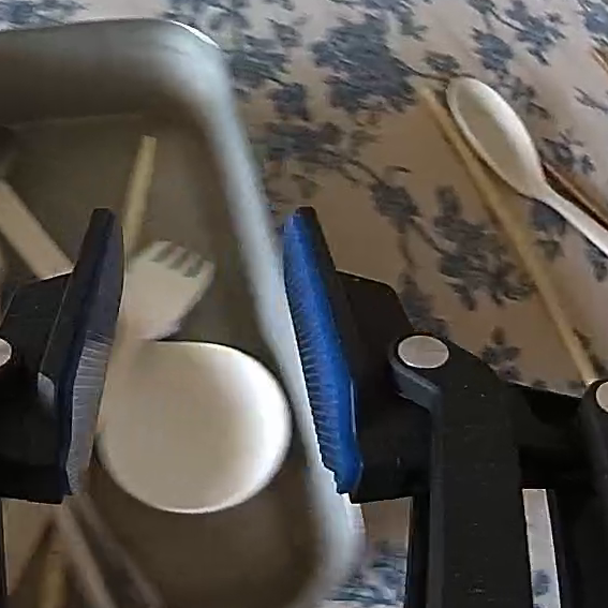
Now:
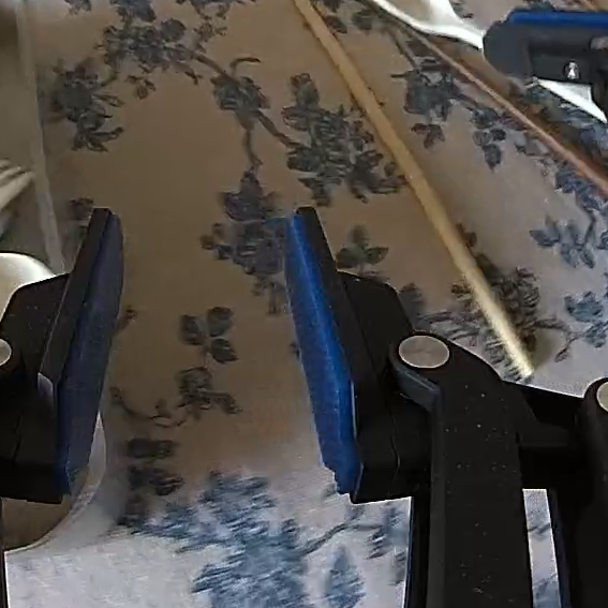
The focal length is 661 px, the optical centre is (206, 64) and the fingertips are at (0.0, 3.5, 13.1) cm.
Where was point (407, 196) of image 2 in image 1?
[536, 302]
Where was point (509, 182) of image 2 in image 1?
out of view
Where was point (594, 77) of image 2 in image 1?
out of view
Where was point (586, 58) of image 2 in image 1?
out of view
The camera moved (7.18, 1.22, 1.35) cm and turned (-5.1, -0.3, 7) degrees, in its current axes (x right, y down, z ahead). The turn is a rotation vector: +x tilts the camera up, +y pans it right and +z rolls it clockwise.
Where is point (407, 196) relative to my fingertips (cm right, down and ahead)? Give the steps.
Match in image 1: (536, 302)
Lens distortion: too large to triangulate
Depth by eye ≈ 22.1 cm
Right of the camera ≈ 7.0 cm
Down from the camera ≈ 4.6 cm
From the fingertips = (right, down, depth) - fingertips = (7.0, 4.6, 22.1) - (0.0, 3.5, 13.1) = (7.0, 1.1, 9.0) cm
Is that point where the fingertips would close? no
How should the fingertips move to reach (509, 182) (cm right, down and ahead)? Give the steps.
Match in image 1: out of view, so can't triangulate
Depth by eye ≈ 22.2 cm
Right of the camera ≈ 11.1 cm
Down from the camera ≈ 4.4 cm
From the fingertips = (right, down, depth) - fingertips = (11.1, 4.4, 22.2) - (0.0, 3.5, 13.1) = (11.1, 0.9, 9.1) cm
Is that point where the fingertips would close? no
